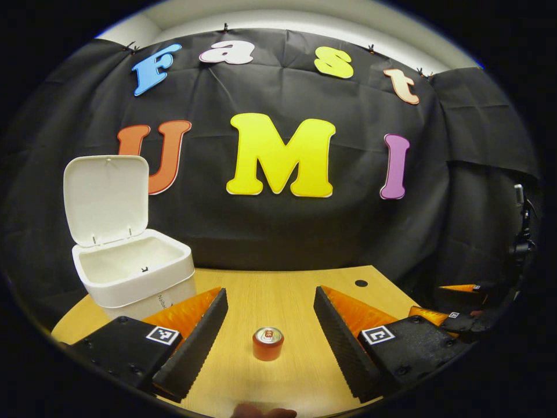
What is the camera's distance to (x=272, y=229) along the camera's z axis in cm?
59.5

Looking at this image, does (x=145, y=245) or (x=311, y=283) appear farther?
(x=311, y=283)

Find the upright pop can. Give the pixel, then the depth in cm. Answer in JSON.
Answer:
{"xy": [268, 344], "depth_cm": 25.0}

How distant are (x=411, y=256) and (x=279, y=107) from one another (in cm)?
91.0

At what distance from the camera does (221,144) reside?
53.0 cm

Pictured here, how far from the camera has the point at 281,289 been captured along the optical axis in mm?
553

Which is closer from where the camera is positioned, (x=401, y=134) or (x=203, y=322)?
(x=203, y=322)

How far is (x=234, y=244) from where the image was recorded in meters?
0.596

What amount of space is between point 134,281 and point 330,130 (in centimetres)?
66.9

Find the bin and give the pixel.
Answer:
(133, 273)

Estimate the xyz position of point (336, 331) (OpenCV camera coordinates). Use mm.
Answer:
(34, 80, 82)

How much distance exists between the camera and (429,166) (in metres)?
0.621

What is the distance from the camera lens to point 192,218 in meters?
0.553

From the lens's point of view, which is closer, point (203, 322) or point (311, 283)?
point (203, 322)

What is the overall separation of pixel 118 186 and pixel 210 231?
35.5 cm

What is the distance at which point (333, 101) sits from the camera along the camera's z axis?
550 mm

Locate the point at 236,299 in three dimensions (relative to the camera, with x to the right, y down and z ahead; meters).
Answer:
(-0.127, 0.311, 0.493)

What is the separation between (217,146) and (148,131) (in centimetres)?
28.6

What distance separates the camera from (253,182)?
1.827 ft
